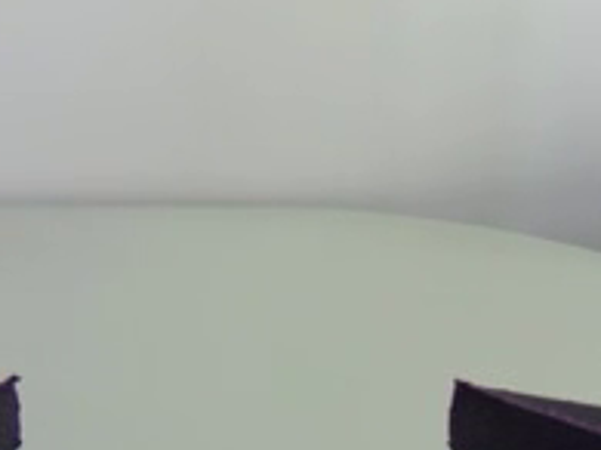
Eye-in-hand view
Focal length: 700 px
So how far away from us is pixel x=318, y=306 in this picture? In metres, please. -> 0.566m
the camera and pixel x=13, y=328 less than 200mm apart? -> Nope
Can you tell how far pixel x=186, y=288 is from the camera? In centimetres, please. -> 58.6cm
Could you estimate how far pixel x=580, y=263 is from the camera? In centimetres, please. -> 69.2cm
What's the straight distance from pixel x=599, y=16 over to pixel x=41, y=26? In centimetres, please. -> 67.9cm
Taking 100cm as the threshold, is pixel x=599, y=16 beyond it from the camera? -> Nope
